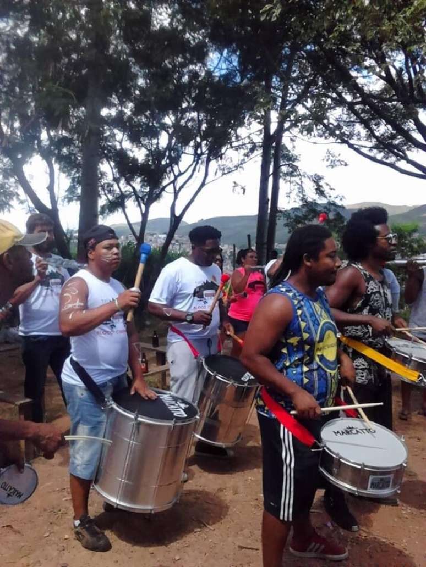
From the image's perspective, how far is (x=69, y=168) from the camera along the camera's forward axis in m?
11.4

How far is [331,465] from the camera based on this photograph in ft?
7.76

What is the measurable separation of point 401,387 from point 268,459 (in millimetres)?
3697

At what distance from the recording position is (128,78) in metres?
10.7

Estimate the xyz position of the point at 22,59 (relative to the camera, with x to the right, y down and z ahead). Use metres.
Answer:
(-3.46, -4.09, 9.38)

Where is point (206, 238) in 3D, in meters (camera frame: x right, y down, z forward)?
(-0.05, -0.37, 4.21)

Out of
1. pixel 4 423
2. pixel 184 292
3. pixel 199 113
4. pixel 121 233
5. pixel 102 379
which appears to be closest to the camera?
pixel 4 423

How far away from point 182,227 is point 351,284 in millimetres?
18907

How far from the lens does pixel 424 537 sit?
3.35 meters

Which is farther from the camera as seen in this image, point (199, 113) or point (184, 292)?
point (199, 113)

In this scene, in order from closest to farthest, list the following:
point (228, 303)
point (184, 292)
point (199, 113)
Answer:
point (184, 292), point (228, 303), point (199, 113)

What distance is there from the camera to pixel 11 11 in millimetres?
9195

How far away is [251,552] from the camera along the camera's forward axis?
317cm

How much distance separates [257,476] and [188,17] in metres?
9.71

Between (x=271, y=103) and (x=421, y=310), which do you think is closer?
(x=421, y=310)

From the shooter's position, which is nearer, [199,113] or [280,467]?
[280,467]

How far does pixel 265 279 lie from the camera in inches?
285

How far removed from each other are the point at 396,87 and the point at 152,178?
5.93m

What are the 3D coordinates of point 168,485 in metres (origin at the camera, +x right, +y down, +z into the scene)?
(-0.26, 1.19, 3.02)

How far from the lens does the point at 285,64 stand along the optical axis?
10383mm

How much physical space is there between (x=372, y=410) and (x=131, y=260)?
1102 cm

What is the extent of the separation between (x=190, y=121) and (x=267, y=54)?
7.52 ft

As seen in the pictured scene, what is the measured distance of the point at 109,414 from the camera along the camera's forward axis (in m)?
2.99
